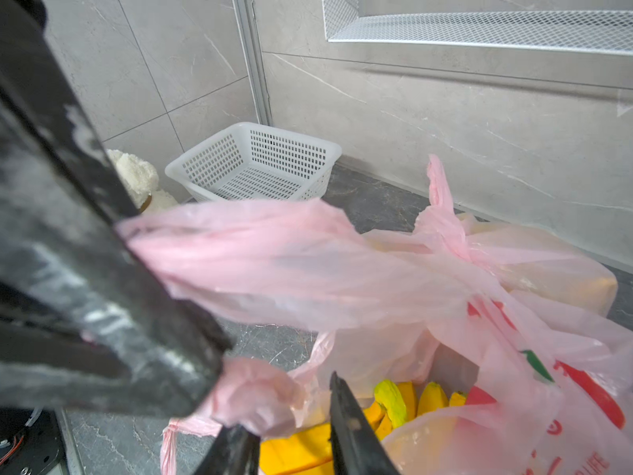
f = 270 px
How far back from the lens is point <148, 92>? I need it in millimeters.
578 millimeters
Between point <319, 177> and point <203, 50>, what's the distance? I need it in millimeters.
447 millimeters
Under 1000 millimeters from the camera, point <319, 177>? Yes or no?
yes
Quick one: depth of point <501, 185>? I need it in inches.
20.5 inches
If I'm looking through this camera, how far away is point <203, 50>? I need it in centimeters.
63.8 centimeters
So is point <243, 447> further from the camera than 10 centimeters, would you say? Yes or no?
no
